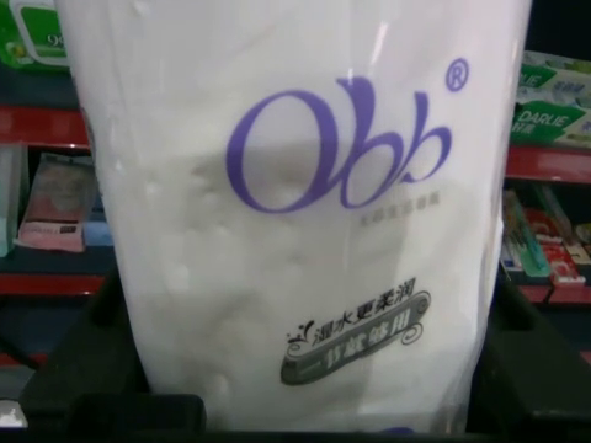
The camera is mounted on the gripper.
what is distance of the spot at (530, 73) to the camera
A: 0.53 m
B: 1.15 m
Answer: A
I need to know which of the spot at (541, 137) and the spot at (41, 257) is farther from the camera.
A: the spot at (41, 257)
B: the spot at (541, 137)
Answer: A
What's the distance to the spot at (72, 192) from the camera position?
A: 1.39 m
B: 0.74 m
Answer: B
Please tell me the depth of the spot at (0, 69) as seen from the camera.
A: 2.91 m
B: 0.77 m
C: 0.40 m
D: 1.50 m
Answer: C
the spot at (73, 284) further than 1.3 m from cam
A: No
B: Yes
Answer: A
